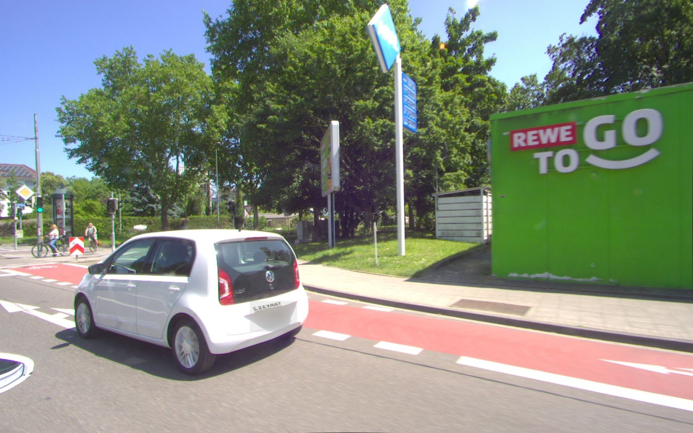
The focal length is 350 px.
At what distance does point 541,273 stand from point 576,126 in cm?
311

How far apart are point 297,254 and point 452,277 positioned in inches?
215

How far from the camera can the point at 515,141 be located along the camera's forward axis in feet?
26.6

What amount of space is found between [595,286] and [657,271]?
3.53ft

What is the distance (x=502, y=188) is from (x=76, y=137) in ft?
127

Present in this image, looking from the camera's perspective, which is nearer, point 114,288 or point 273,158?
point 114,288

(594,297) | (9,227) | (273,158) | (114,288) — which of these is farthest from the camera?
(9,227)

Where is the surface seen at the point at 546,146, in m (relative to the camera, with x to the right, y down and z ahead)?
(4.37, -1.62, 7.76)

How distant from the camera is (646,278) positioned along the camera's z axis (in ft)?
22.9

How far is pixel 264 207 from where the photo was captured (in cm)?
2354

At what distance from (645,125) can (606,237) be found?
2242 mm

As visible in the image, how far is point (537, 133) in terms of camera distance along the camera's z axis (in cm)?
785

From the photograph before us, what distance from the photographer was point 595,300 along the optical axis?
6456 millimetres

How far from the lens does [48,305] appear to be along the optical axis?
281 inches

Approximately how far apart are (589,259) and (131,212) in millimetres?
56998

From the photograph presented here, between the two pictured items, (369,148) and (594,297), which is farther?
(369,148)

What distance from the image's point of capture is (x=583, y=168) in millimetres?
7508

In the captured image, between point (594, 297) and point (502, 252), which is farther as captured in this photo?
point (502, 252)

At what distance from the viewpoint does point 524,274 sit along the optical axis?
8.16 m

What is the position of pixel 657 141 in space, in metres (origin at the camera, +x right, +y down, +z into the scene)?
(5.96, -1.51, 6.81)

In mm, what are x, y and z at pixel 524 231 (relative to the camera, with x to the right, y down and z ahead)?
(4081, 187, 8160)

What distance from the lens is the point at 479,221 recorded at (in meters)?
15.7

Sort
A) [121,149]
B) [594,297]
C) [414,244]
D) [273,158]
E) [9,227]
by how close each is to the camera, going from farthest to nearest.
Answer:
1. [9,227]
2. [121,149]
3. [273,158]
4. [414,244]
5. [594,297]
